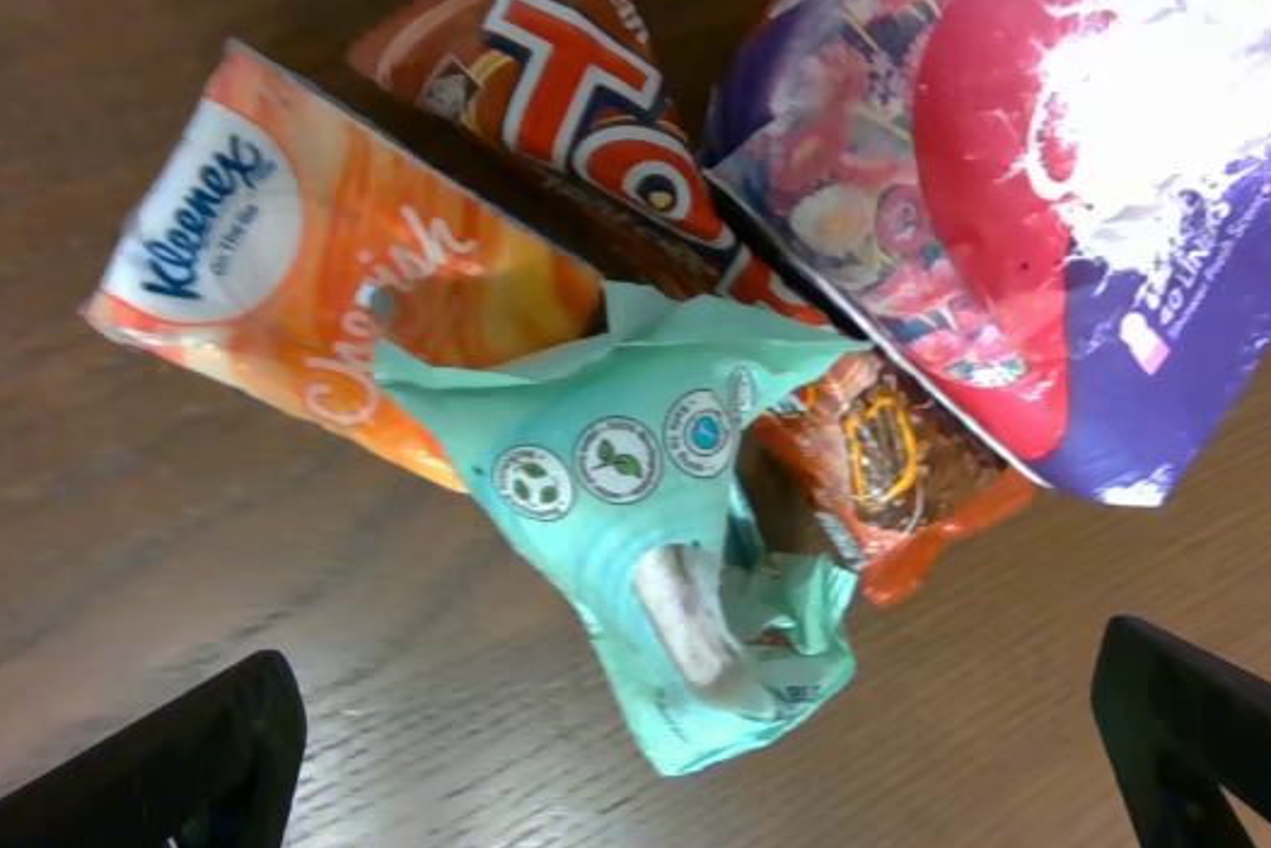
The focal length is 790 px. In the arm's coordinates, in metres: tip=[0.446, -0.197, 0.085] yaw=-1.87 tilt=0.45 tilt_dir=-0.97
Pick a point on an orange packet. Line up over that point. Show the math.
Orange packet: pixel (293, 216)
Spot straight below the gripper: (603, 597)
Error right in the picture: about -0.049 m
Error up in the picture: about 0.065 m
Picture right, in the arm's axes = (cos(yaw), sin(yaw)) = (cos(-1.87), sin(-1.87)) = (-0.295, -0.956)
Picture up, in the arm's axes = (-sin(yaw), cos(yaw)) = (0.956, -0.295)
Move = error right * picture right + error up * picture up = -0.049 * (-0.295, -0.956) + 0.065 * (0.956, -0.295) = (0.077, 0.028) m
Goal = tip + move = (0.446, -0.197) + (0.077, 0.028) = (0.523, -0.169) m
Length of the move = sqrt(0.077^2 + 0.028^2) = 0.082 m
Already lined up (within 0.02 m)? 0.082 >= 0.02, so no
